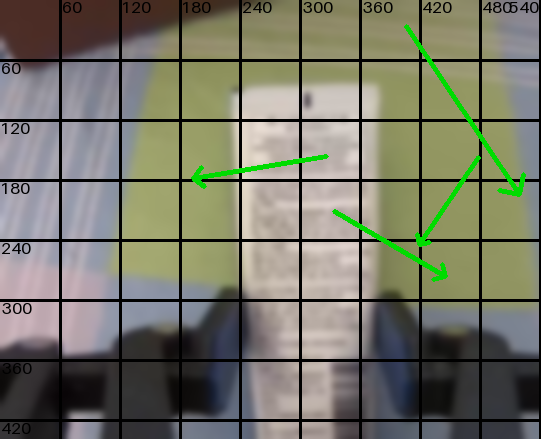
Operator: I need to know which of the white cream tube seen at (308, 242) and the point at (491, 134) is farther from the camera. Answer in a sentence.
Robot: Depth comparison of the white cream tube seen at (308, 242) and the point at (491, 134): the farther is the point at (491, 134).
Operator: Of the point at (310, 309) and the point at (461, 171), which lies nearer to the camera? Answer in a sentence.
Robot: When the point at (310, 309) and the point at (461, 171) are compared by distance to the camera, the closer is the point at (310, 309).
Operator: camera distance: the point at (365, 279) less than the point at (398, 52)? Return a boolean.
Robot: true
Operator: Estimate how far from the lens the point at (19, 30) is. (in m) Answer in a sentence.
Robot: The range from the camera to the point at (19, 30) is 0.215 m.
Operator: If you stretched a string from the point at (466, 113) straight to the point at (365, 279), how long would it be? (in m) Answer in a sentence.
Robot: The actual distance between the point at (466, 113) and the point at (365, 279) is close to 0.106 m.
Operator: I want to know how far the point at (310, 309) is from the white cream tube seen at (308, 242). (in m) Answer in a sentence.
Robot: The Euclidean distance from the point at (310, 309) to the white cream tube seen at (308, 242) measures 0.018 m.
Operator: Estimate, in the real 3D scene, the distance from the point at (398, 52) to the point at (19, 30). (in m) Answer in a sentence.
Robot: Between the point at (398, 52) and the point at (19, 30), the distance is 0.157 m.
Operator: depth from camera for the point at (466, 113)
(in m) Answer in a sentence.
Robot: In this image, the depth of the point at (466, 113) is roughly 0.228 m.
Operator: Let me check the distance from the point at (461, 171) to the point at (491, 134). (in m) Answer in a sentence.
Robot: A string stretched from the point at (461, 171) to the point at (491, 134) would measure 0.023 m.
